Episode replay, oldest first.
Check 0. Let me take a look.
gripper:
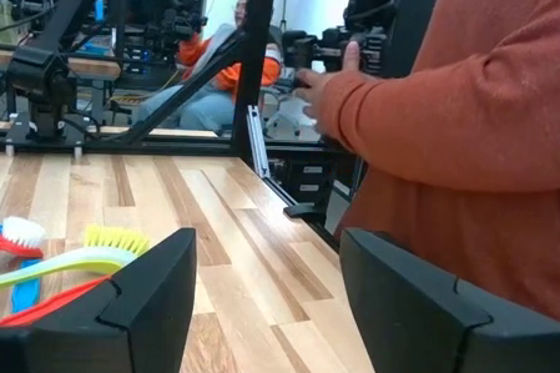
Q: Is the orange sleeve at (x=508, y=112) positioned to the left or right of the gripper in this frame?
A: right
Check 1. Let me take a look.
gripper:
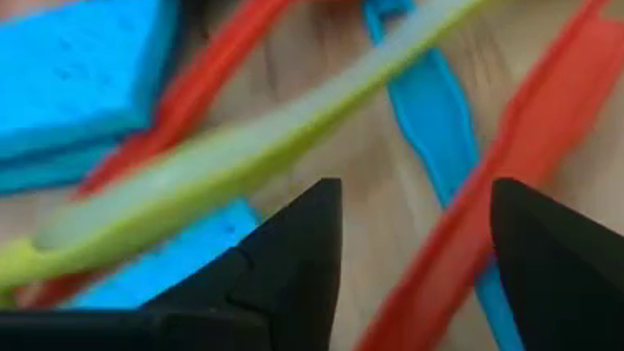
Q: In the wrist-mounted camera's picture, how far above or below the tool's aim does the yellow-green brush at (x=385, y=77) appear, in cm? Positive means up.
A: 1.2
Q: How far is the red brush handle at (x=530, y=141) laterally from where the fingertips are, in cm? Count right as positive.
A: 2.8
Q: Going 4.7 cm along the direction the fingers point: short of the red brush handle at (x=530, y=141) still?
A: no
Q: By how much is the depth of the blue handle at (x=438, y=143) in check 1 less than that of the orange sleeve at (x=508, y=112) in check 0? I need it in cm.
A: 17.5
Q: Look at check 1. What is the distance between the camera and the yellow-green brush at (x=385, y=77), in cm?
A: 15.4
